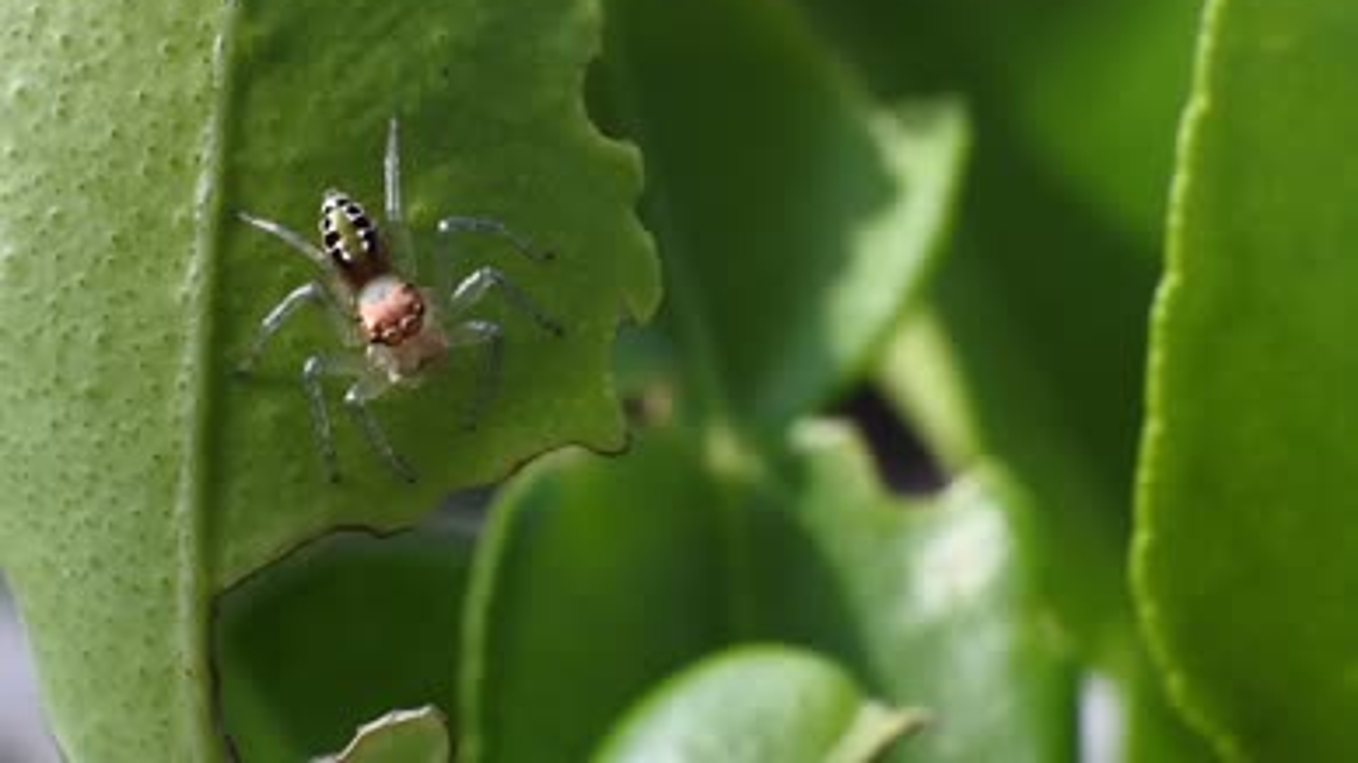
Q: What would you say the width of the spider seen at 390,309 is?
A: 13 mm
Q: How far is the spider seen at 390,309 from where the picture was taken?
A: 169 mm
